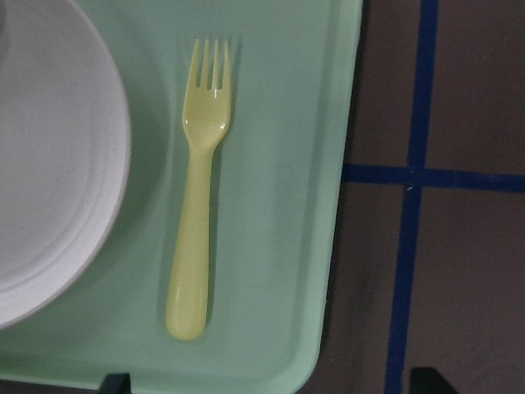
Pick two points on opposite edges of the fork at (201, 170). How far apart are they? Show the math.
Actual size ≈ 15.0 cm
Edges: (187, 340), (210, 62)
Size in the image = √((210 - 187)² + (340 - 62)²) = 279 px
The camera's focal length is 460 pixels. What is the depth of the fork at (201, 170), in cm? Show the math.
Depth = focal length · actual size / size in the image = 460 · 15.0 / 279 = 24.7 cm
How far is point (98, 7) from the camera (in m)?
0.25
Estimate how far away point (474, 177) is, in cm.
24.9
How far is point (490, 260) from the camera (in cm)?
25.2
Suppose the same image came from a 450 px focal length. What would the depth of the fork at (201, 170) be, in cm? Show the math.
Depth = focal length · actual size / size in the image = 450 · 15.0 / 279 = 24.2 cm
